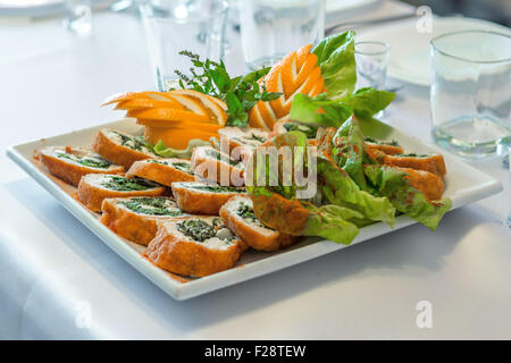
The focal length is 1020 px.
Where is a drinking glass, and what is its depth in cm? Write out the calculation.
Pixel: (371, 66)
Opposite edges: (369, 41), (375, 117)
Apparent span = sqrt((375 - 369)^2 + (117 - 41)^2) = 76 px
Real span: about 8.1 cm
Depth = focal length * real span / apparent span = 1020 * 8.1 / 76 = 108.7 cm
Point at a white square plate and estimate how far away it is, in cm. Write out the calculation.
Pixel: (252, 259)
Opposite edges: (17, 163), (501, 187)
Apparent span = sqrt((501 - 17)^2 + (187 - 163)^2) = 485 px
Real span: about 38.7 cm
Depth = focal length * real span / apparent span = 1020 * 38.7 / 485 = 81.4 cm
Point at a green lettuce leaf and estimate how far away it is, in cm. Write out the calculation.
Pixel: (338, 107)
Opposite edges: (290, 114), (393, 99)
Apparent span = sqrt((393 - 290)^2 + (114 - 99)^2) = 104 px
Real span: about 9.6 cm
Depth = focal length * real span / apparent span = 1020 * 9.6 / 104 = 94.2 cm
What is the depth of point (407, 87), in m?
1.115
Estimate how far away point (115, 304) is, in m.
0.774
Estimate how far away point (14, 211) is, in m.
0.885
